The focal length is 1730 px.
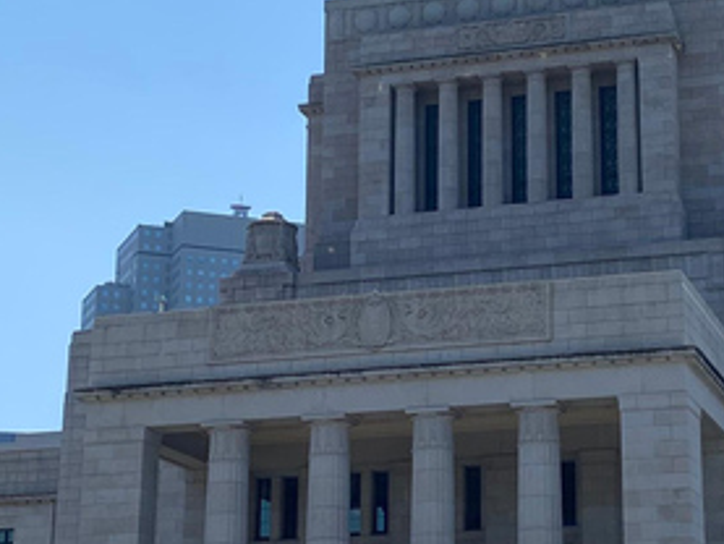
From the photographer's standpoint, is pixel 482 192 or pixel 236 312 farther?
pixel 482 192

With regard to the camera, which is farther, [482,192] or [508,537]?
[482,192]

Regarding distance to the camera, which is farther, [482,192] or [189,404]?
[482,192]

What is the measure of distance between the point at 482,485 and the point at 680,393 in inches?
386

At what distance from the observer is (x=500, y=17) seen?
6457 centimetres

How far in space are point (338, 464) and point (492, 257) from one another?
1630 cm

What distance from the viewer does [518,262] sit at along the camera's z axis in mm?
59920

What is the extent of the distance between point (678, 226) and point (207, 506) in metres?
20.4

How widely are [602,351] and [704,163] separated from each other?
60.9 ft

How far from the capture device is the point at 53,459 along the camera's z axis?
63.3 m

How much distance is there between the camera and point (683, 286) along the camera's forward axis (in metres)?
45.6

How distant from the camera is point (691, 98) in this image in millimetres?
62353

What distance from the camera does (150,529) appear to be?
49162 millimetres

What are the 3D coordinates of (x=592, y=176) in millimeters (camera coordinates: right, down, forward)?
(8236, -3416, 61606)

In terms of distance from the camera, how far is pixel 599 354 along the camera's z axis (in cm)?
4484

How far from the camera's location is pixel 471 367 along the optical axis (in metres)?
45.8

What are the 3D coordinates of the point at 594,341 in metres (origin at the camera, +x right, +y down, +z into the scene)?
(6.16, 1.83, 45.34)

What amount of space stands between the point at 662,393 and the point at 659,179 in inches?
688

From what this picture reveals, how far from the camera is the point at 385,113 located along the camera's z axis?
64.6 m

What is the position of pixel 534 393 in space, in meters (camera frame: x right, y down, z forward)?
(4.57, 3.21, 45.42)

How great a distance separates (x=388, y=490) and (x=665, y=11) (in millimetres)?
20524
